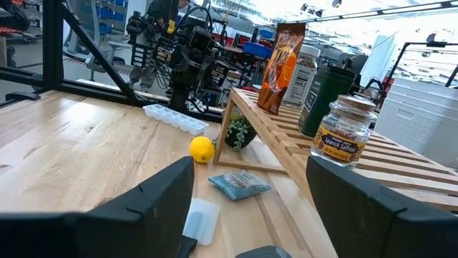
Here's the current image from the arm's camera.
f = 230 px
Operator: What's the hand-relative offset to the cork lid at x=356, y=102 (centimetres)? Say it as you would aloud.
Robot: right by nine centimetres; up by one centimetre; forward by nine centimetres
Operator: How far should you strafe to line up with the lemon at x=201, y=146 (centimetres)? Say it as you would aloud.
Robot: left by seven centimetres
Operator: Quick check: fingertips to the lemon at x=201, y=146, along the approach axis, how far (centimetres)? Say it as you would aloud.
Robot: thirty-four centimetres
